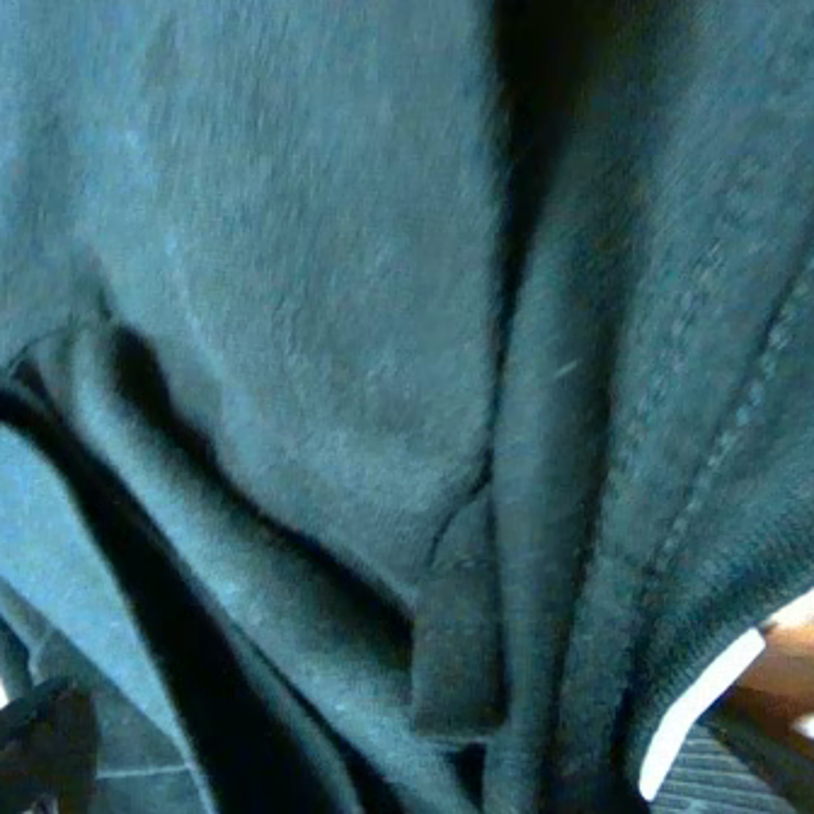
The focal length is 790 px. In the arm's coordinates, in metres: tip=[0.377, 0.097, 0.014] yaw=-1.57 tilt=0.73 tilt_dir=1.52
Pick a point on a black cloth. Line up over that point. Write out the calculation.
Black cloth: at (403, 340)
Where the gripper would land: (419, 681)
Gap right in the image ≈ -0.010 m
Gap up in the image ≈ 0.042 m
Image right, in the arm's axes = (cos(yaw), sin(yaw)) = (cos(-1.57), sin(-1.57)) = (0.001, -1.000)
Image up, in the arm's axes = (-sin(yaw), cos(yaw)) = (1.000, 0.001)
Move = gap right · image right + gap up · image up = -0.010 · (0.001, -1.000) + 0.042 · (1.000, 0.001) = (0.042, 0.010) m
Target = tip + move = (0.377, 0.097) + (0.042, 0.010) = (0.419, 0.107) m
Length of the move = √(0.042² + 0.010²) = 0.043 m
Already lined up (within 0.02 m)? 0.043 ≥ 0.02, so no
